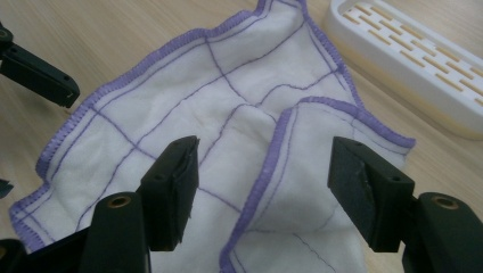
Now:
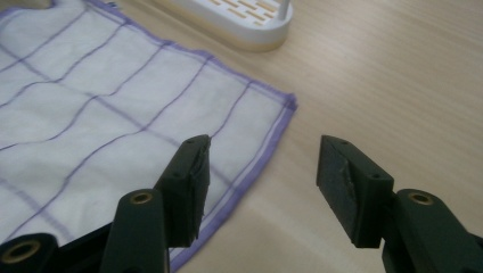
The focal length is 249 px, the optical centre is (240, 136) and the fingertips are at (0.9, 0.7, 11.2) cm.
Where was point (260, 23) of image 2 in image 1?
[482, 101]
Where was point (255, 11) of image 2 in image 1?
[473, 82]
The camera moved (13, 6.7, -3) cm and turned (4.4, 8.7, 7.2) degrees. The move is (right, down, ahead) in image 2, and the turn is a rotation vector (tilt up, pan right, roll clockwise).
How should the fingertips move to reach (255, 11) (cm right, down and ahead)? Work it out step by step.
Same point in image 1: (473, 82)
Lens distortion: small
Without the rotation = (473, 82) rotated by (-4.4, -8.7, -7.2) degrees = (402, 84)
Shift in x = 402 - 255 = 147 px
Pixels from centre = 402 - 240 = 162 px
Depth = (focal length · move right - pixels from centre · move ahead) / shift = (249 · 13 - 162 · (-3)) / 147 = (3237 - (-486)) / 147 = 3723 / 147 = 25.3 cm
Right of the camera = (x - centre x) · depth / focal length = (255 - 240) · 25.3 / 249 = 1.5 cm
Down from the camera = (y - centre y) · depth / focal length = (11 - 136) · 25.3 / 249 = -12.7 cm
From the fingertips = (right, down, depth) - fingertips = (1.5, -12.7, 25.3) - (0.9, 0.7, 11.2) = (0.6, -13.4, 14.1) cm
If I closed now, would that point be between the fingertips? no
